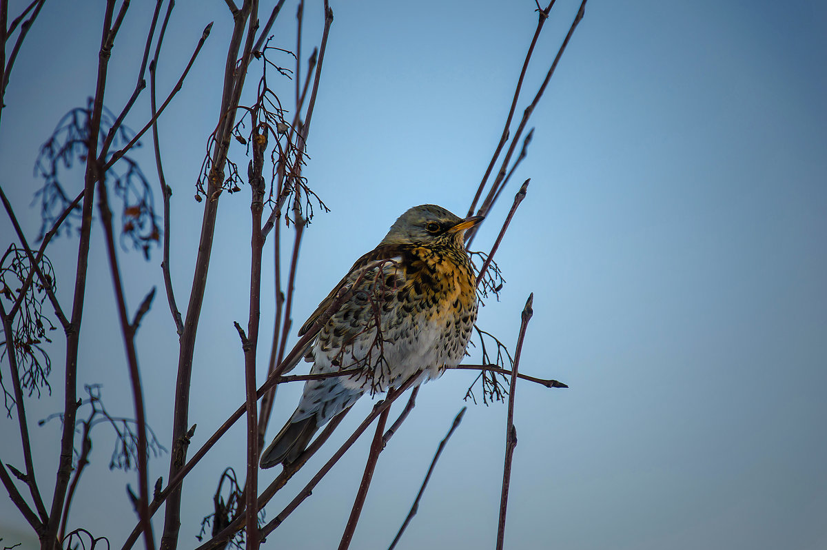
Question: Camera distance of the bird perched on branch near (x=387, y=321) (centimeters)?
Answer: About 55.4 cm.

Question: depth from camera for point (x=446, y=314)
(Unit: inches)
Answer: Estimated at 22.8 in.

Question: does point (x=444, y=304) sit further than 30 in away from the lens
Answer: Nope

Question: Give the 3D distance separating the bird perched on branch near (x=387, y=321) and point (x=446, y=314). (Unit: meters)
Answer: It comes to 0.050 m.

